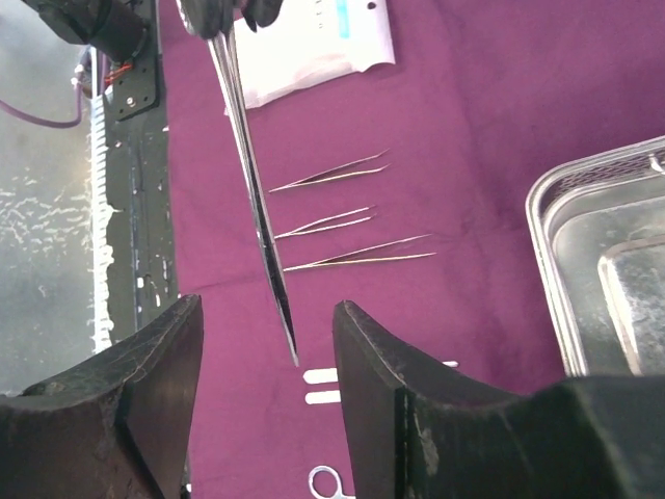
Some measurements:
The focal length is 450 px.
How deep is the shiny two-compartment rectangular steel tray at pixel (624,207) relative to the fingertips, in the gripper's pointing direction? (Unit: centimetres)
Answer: Approximately 12.8 centimetres.
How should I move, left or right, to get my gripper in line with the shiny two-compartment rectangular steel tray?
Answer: Right.
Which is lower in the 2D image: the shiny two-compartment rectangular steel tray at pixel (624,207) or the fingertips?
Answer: The fingertips.
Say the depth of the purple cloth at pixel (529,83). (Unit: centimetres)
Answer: Approximately 33.7 centimetres.
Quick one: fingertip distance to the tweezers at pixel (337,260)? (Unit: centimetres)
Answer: Approximately 24.5 centimetres.
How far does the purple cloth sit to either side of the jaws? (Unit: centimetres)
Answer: Right: 19.6 centimetres.
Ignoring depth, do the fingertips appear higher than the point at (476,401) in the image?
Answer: Yes.
